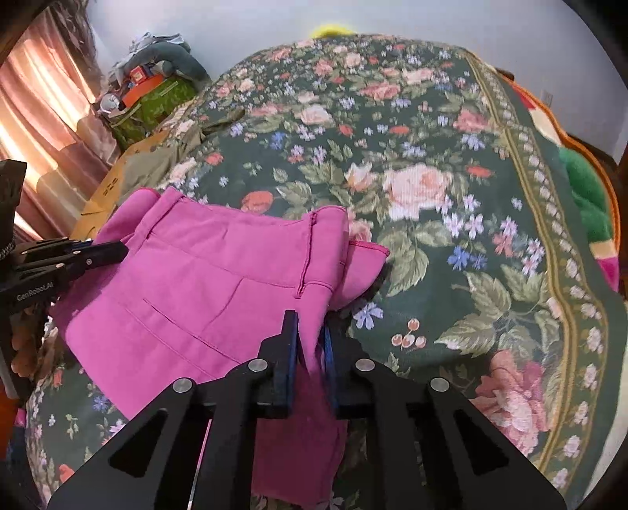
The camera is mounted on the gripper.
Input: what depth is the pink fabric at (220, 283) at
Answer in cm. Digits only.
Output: 14.2
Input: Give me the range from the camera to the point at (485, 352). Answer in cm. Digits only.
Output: 8.6
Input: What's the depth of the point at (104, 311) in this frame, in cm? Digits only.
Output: 13.4
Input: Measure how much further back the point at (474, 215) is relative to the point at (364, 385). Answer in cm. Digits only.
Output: 6.1
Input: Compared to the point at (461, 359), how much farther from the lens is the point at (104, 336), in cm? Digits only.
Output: 3.0
